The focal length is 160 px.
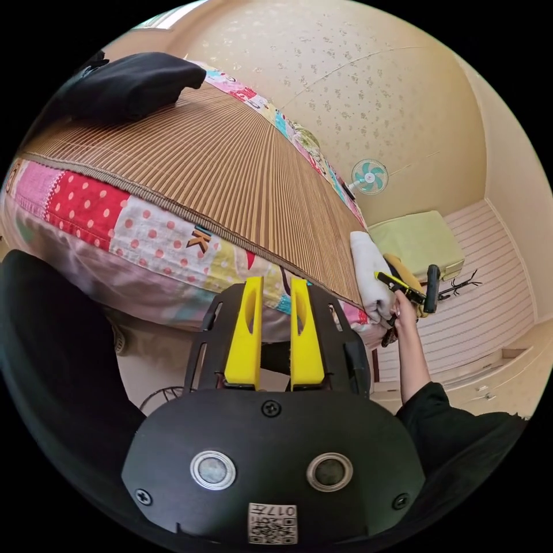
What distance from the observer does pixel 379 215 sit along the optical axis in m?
2.312

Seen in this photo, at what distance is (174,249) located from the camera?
0.605ft

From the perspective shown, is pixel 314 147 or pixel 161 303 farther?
pixel 314 147

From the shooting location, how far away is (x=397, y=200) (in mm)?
1983

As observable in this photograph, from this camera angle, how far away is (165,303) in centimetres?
23.8

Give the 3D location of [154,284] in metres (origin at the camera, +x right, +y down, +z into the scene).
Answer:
(-0.176, 0.003, 0.191)

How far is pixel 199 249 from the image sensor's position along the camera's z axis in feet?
0.672

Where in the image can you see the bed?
(86, 213)

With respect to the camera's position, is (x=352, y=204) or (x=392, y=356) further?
(x=392, y=356)

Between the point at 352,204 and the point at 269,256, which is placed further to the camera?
the point at 352,204

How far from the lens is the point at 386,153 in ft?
4.535

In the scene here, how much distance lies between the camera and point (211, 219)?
0.211 meters

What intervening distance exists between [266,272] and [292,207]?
0.871 feet

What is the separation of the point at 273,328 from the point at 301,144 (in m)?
1.566

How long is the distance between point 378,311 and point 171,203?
747mm

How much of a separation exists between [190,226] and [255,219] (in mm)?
134

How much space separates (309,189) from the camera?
663 mm

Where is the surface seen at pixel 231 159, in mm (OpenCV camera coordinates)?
(-110, -287, 306)
